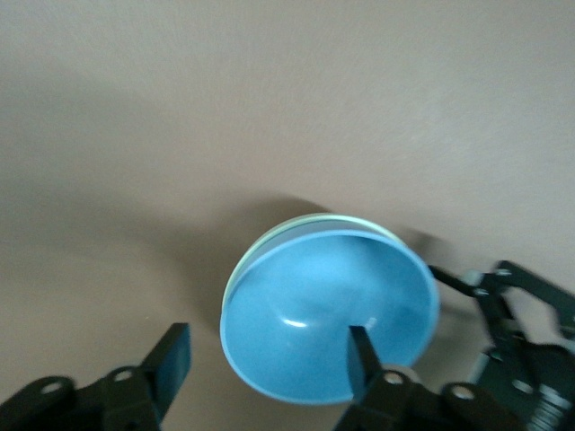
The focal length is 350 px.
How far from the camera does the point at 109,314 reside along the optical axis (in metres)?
0.269

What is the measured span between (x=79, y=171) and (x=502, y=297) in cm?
29.8

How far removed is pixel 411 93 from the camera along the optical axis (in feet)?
0.799

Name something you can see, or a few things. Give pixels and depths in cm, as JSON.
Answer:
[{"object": "round pale sage-green bowl", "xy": [269, 244], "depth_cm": 18.9}]

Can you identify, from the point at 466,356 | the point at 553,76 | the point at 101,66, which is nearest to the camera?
the point at 101,66

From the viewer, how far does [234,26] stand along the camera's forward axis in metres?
0.221

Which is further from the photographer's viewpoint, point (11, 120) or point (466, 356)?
point (466, 356)

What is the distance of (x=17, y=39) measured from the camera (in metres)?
0.212

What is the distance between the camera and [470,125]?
25.4 centimetres

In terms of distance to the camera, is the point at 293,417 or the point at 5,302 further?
the point at 293,417

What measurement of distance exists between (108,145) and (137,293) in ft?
0.365

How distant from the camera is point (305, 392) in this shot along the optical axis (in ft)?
0.797

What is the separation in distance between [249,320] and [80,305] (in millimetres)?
133

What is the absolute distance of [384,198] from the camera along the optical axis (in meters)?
0.264

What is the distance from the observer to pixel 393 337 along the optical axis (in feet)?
0.799

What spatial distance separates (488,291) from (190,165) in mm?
221

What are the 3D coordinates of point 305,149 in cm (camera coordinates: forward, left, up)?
(24.7, -1.0, 5.0)

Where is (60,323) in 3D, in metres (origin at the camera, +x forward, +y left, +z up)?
(0.267, 0.178, -0.081)
